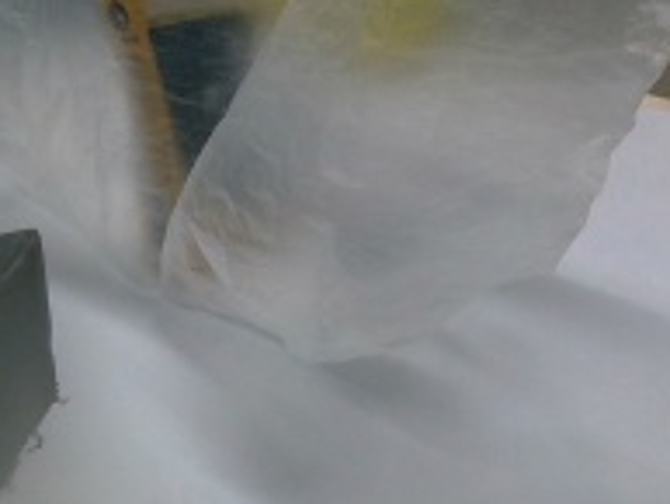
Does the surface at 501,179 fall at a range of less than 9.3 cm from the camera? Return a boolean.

false

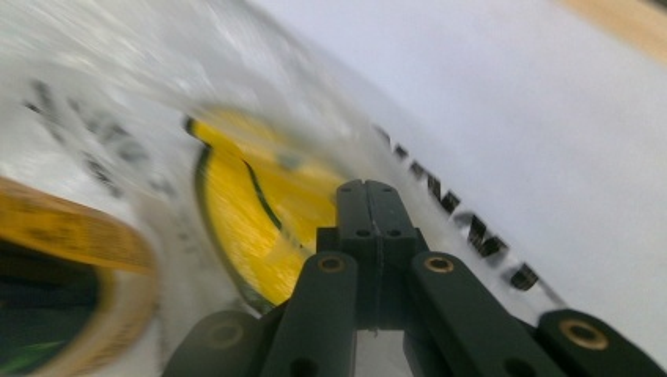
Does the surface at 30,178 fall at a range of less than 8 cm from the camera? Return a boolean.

false

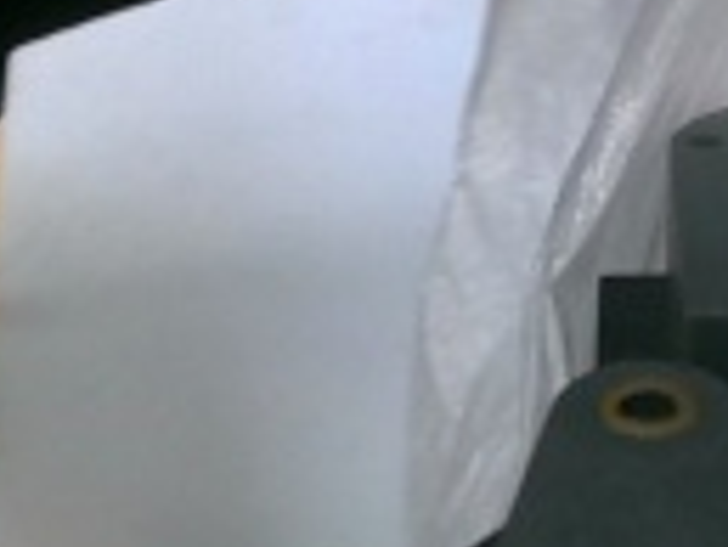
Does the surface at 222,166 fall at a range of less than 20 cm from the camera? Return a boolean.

false

